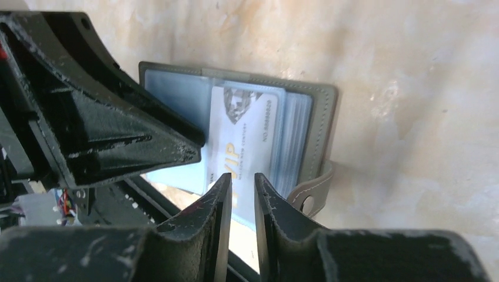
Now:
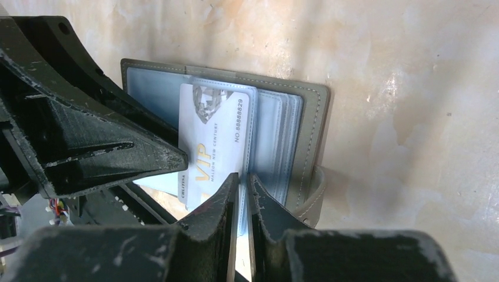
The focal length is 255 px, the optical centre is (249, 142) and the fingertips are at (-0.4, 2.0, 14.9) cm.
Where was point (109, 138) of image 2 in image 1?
[128, 131]
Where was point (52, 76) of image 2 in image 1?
[78, 71]
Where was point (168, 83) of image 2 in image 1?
[186, 84]
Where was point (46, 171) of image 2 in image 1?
[68, 162]
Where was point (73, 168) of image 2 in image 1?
[92, 160]
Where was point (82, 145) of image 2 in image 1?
[102, 137]
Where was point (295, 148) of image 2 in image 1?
[304, 144]
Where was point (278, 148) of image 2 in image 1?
[289, 143]
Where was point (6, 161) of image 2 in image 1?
[31, 151]
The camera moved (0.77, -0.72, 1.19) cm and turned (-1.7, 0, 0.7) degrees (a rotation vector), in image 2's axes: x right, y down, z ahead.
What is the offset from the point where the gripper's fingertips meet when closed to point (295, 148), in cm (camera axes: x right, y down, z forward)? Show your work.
In image 1: (304, 144)
Lens distortion: small
Corrected for the turn = (304, 144) rotated by (1.7, 0, -0.7) degrees = (304, 136)
Shift in y = 136 − 148 = -12 px
Pixels from centre = 136 − 142 = -6 px
Depth = (focal length × move down − pixels from centre × move ahead) ÷ shift = (255 × (-0.72) − (-6) × 1.19) ÷ (-12) = (-183.6 − (-7.14)) ÷ (-12) = -176.46 ÷ (-12) = 14.7 cm
Right of the camera = (x − centre x) × depth ÷ focal length = (295 − 249) × 14.7 ÷ 255 = 2.7 cm
Down from the camera = (y − centre y) × depth ÷ focal length = (148 − 142) × 14.7 ÷ 255 = 0.3 cm
Offset = (right, down, depth) − fingertips = (2.7, 0.3, 14.7) − (-0.4, 2.0, 14.9) = (3.1, -1.7, -0.2) cm
If I closed now, would that point be between the fingertips? maybe
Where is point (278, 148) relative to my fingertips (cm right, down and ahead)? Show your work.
In image 1: (289, 143)
Lens distortion: small
Corrected for the turn = (289, 143) rotated by (1.7, 0, -0.7) degrees = (289, 135)
Shift in y = 135 − 148 = -13 px
Pixels from centre = 135 − 142 = -7 px
Depth = (focal length × move down − pixels from centre × move ahead) ÷ shift = (255 × (-0.72) − (-7) × 1.19) ÷ (-13) = (-183.6 − (-8.33)) ÷ (-13) = -175.27 ÷ (-13) = 13.5 cm
Right of the camera = (x − centre x) × depth ÷ focal length = (278 − 249) × 13.5 ÷ 255 = 1.5 cm
Down from the camera = (y − centre y) × depth ÷ focal length = (148 − 142) × 13.5 ÷ 255 = 0.3 cm
Offset = (right, down, depth) − fingertips = (1.5, 0.3, 13.5) − (-0.4, 2.0, 14.9) = (1.9, -1.7, -1.4) cm
If I closed now, would that point be between the fingertips? no
